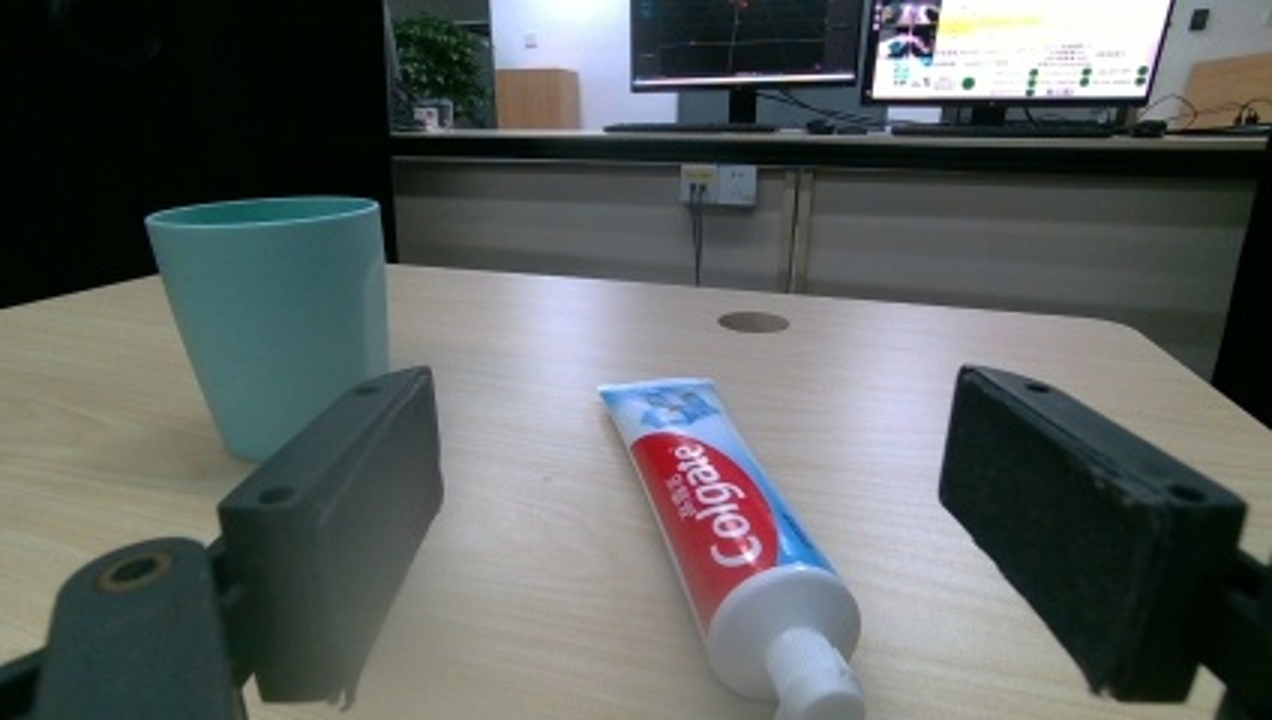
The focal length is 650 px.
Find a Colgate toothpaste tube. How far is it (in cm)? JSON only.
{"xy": [766, 592], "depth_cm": 14.9}
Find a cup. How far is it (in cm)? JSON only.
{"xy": [271, 262], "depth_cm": 23.6}
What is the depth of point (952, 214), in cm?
134.2
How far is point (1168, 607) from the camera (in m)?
0.063
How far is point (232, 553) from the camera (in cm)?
6.1
